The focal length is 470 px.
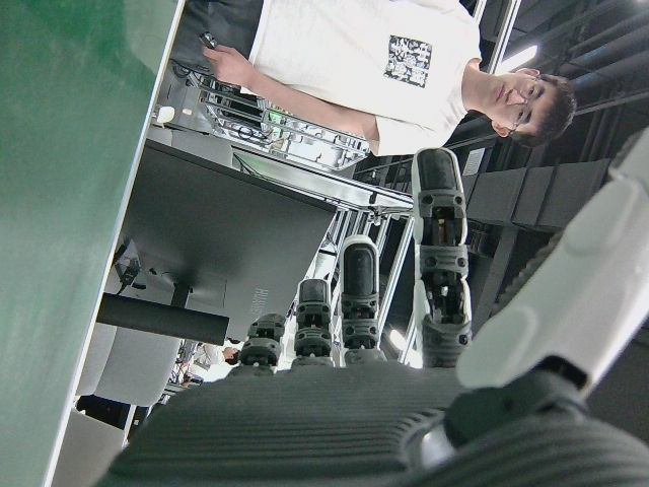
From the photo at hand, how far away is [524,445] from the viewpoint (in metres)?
0.06

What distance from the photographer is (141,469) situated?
0.07 meters

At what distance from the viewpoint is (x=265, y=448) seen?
0.238ft

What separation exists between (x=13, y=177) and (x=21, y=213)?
1.4 centimetres

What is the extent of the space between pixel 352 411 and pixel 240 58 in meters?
1.19

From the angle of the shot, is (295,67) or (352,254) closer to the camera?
(352,254)

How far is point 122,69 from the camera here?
0.567 feet

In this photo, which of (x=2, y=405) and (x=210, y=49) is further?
(x=210, y=49)

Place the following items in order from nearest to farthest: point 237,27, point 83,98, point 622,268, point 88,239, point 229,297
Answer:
point 622,268
point 83,98
point 88,239
point 229,297
point 237,27

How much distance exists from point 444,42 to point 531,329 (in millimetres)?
1338

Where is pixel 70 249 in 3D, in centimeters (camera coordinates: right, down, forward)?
(-9.5, 0.1, 17.4)

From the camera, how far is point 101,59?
0.500ft

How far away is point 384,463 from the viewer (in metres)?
0.07

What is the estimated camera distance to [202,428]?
0.08 meters

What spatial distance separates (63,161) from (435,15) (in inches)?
50.70

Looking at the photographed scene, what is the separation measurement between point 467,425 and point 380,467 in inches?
0.57

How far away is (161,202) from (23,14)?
16.06 inches

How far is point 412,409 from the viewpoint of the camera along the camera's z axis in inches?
3.14

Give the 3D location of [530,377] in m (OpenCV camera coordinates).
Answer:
(0.029, 0.019, 0.067)

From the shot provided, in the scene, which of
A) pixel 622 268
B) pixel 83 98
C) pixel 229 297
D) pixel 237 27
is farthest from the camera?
pixel 237 27

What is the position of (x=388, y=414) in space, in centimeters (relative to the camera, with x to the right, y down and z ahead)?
(1.1, 2.8, 7.9)

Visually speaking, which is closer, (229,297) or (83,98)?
(83,98)

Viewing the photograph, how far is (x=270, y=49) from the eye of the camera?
114.4cm
